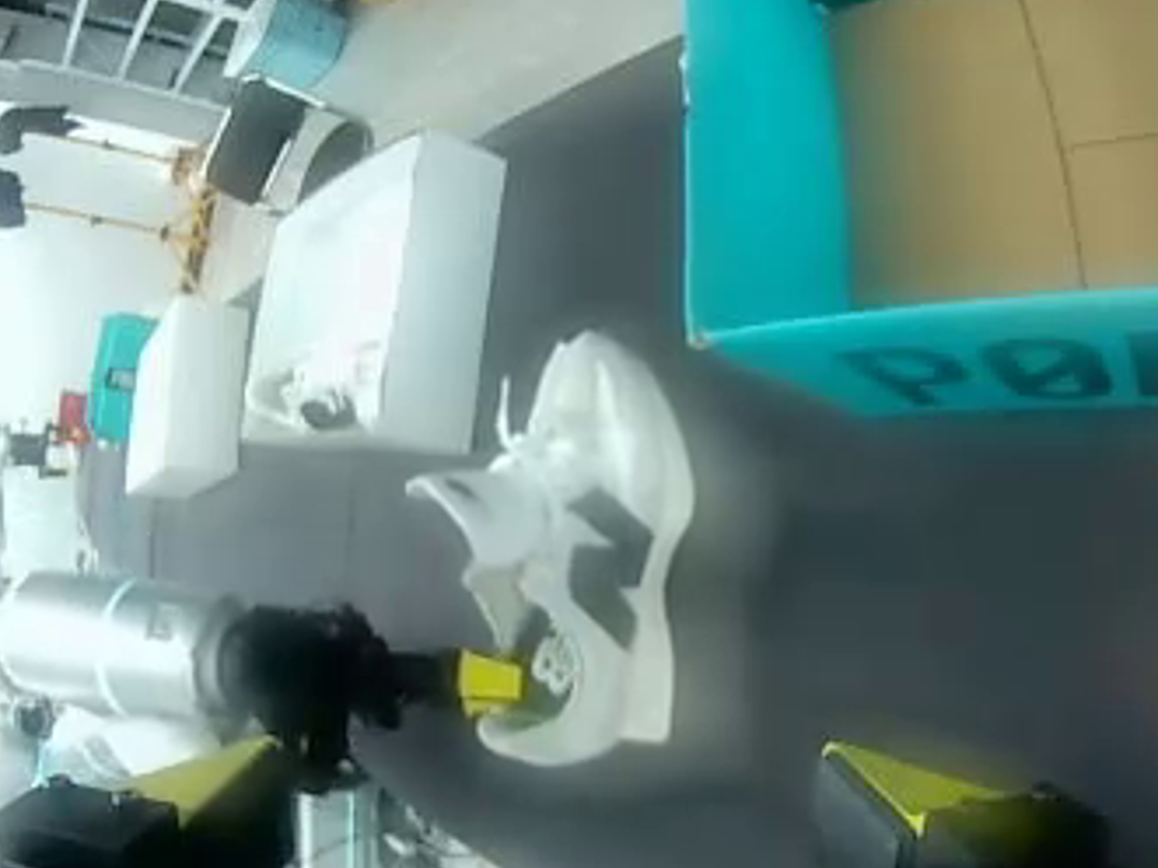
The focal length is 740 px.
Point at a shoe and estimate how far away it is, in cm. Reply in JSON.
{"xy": [572, 523], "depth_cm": 44.9}
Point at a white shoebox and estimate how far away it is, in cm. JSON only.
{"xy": [348, 295], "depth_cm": 73.8}
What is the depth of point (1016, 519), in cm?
32.1
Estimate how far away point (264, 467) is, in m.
1.085
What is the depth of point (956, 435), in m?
0.350
